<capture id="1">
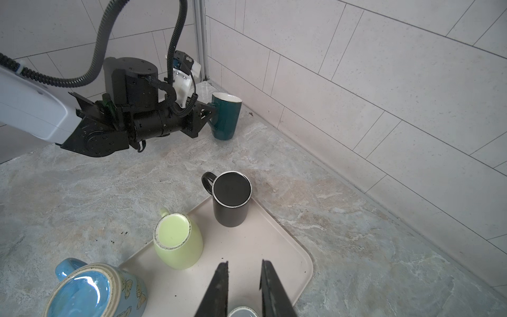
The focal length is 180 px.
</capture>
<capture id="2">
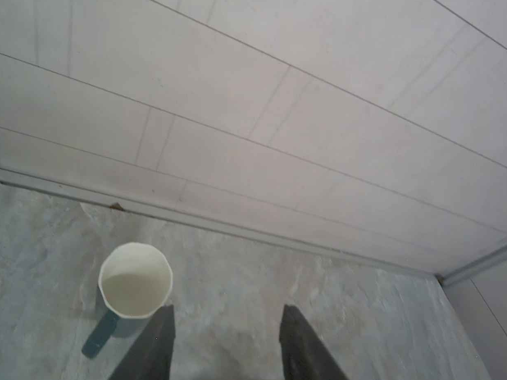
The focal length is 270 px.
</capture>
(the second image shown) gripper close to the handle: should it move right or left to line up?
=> left
